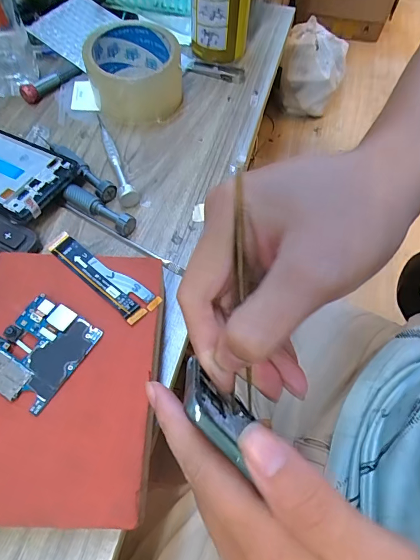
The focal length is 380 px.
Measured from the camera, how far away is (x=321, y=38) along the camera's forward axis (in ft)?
4.990

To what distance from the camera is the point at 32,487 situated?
0.191 m

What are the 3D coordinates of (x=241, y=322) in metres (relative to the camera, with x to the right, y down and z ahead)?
(0.013, 0.018, 0.157)

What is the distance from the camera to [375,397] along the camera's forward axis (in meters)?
0.365

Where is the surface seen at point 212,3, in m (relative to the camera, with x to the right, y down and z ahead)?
(0.003, -0.293, 0.398)

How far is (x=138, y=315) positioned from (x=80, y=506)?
0.106 m

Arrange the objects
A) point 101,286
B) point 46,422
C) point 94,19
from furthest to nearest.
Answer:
point 94,19
point 101,286
point 46,422

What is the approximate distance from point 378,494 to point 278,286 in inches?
9.95

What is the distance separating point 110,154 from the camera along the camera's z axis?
0.358 m

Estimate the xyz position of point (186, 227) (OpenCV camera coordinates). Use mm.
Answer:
(-20, -46, 329)

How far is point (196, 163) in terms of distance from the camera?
1.220 ft

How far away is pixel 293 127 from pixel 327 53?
0.980 ft

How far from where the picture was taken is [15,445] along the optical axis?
0.660 ft

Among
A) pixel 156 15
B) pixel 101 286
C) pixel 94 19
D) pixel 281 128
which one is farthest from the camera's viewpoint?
pixel 281 128

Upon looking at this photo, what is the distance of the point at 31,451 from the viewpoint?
19.9 centimetres

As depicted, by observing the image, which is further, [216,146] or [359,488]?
[216,146]

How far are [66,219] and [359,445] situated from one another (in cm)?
33.0

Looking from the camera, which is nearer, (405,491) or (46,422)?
(46,422)

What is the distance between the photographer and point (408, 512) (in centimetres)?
27.1

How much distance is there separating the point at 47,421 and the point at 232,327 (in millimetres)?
124

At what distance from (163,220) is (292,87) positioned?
143.0cm

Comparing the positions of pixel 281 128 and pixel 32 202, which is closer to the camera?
pixel 32 202

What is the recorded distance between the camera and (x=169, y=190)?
35.0 cm
